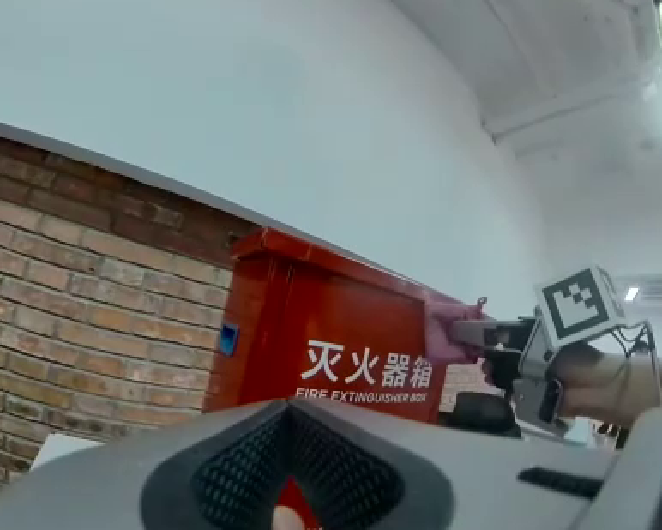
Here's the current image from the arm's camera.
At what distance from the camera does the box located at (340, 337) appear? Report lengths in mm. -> around 288 mm
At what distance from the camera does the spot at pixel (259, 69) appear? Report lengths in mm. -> around 646 mm
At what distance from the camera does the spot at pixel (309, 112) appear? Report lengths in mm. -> around 746 mm
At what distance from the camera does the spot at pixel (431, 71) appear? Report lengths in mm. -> around 1347 mm
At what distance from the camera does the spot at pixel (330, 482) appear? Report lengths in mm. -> around 77 mm
